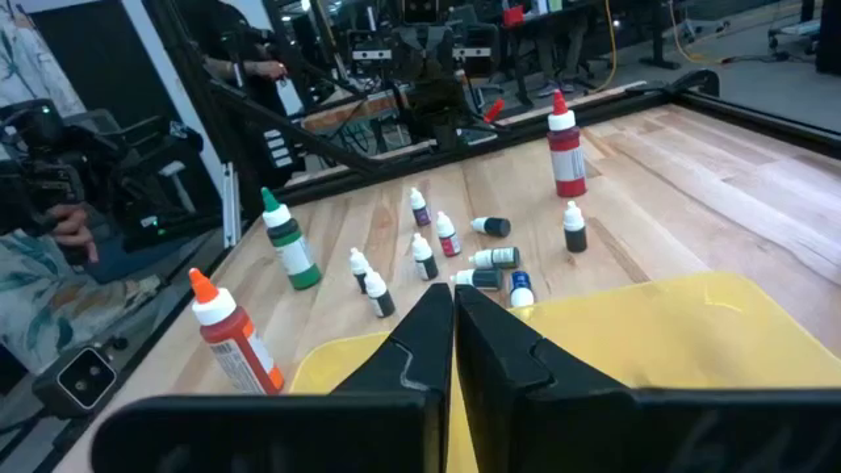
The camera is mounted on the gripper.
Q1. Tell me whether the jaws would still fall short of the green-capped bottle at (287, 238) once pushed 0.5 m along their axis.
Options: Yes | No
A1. No

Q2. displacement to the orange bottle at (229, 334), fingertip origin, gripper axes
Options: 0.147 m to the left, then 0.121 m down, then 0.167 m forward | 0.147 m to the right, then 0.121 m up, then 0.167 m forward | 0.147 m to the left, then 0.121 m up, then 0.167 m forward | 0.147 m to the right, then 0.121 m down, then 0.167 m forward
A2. 0.147 m to the left, then 0.121 m down, then 0.167 m forward

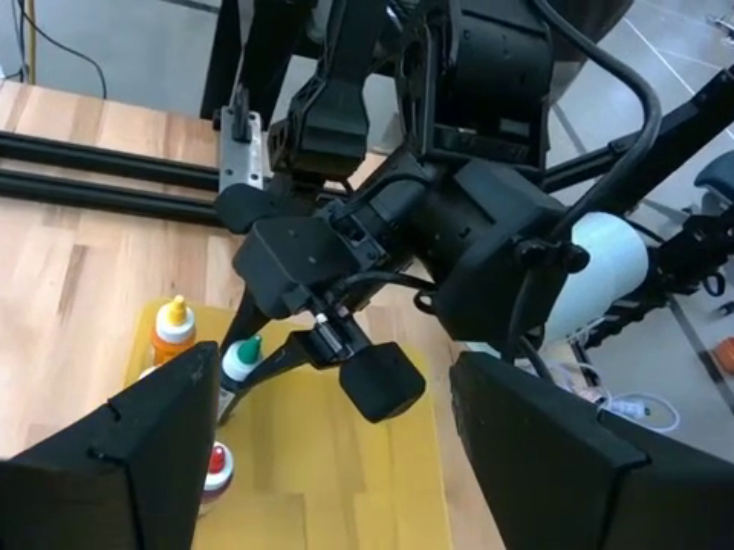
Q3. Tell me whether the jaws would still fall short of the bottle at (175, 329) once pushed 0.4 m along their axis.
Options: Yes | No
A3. No

